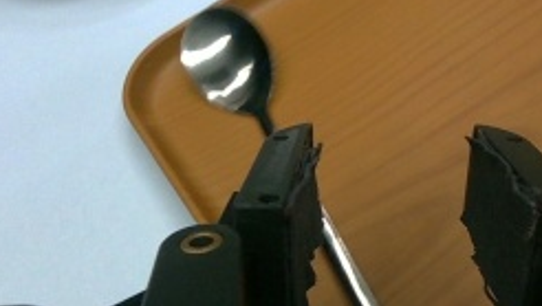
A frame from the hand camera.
From the camera, how far is the spoon at pixel (228, 73)?
Answer: I'd estimate 8.3 inches.
From the camera, how far is pixel (452, 31)?
Answer: I'd estimate 7.9 inches.
From the camera, how far is pixel (499, 27)?
Answer: I'd estimate 7.7 inches.
From the camera, how far is pixel (62, 263)?
Answer: I'd estimate 7.7 inches.
